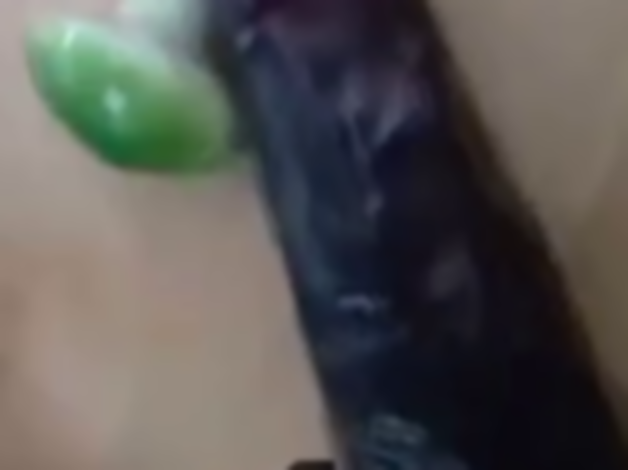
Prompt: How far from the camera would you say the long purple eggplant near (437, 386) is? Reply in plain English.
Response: The camera sees the long purple eggplant near (437, 386) at a depth of 12.1 cm.

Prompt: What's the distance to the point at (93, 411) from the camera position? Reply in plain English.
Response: The estimated depth of the point at (93, 411) from the camera is 16.4 cm.

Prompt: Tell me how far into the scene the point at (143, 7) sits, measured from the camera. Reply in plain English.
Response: The picture puts the point at (143, 7) at a depth of 13.4 cm.

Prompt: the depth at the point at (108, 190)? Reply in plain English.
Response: Seen from the camera, the point at (108, 190) lies at a depth of 15.6 cm.

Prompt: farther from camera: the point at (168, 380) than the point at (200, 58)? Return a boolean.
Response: true

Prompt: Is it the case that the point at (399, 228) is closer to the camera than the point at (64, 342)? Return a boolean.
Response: true

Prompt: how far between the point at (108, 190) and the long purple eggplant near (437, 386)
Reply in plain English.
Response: As the crow flies, the point at (108, 190) to the long purple eggplant near (437, 386) is 6.2 cm.

